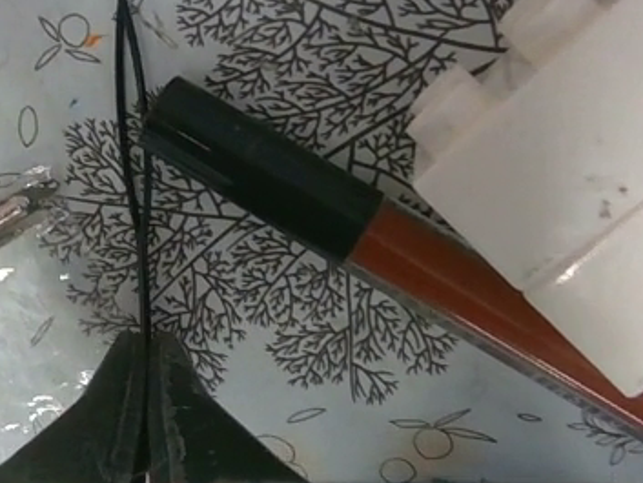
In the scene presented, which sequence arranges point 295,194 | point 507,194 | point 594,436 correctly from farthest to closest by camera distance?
point 594,436
point 295,194
point 507,194

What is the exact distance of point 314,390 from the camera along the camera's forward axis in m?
0.15

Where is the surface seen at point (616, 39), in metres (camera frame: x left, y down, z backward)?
(-0.031, -0.022, -0.094)

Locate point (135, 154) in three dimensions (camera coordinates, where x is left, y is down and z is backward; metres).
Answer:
(0.033, -0.016, -0.138)

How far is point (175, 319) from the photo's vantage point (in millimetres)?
147

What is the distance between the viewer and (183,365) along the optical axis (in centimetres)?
12.2

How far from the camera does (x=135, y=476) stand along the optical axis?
0.266ft

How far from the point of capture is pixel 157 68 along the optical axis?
132 millimetres

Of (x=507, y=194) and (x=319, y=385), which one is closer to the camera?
(x=507, y=194)

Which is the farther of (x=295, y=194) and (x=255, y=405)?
(x=255, y=405)

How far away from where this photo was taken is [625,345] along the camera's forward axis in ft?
0.35

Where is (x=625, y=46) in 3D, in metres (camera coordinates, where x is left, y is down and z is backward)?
(-0.032, -0.021, -0.094)

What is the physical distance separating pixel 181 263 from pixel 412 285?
0.04 m

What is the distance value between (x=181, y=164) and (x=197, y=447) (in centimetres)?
5.4

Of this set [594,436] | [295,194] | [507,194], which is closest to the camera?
[507,194]

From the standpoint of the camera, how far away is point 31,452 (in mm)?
84

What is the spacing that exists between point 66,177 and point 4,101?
18mm

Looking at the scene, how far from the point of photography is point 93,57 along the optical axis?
133 millimetres

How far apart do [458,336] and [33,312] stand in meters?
0.08

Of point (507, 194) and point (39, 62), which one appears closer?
point (507, 194)

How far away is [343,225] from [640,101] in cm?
4.4

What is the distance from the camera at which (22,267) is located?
148mm
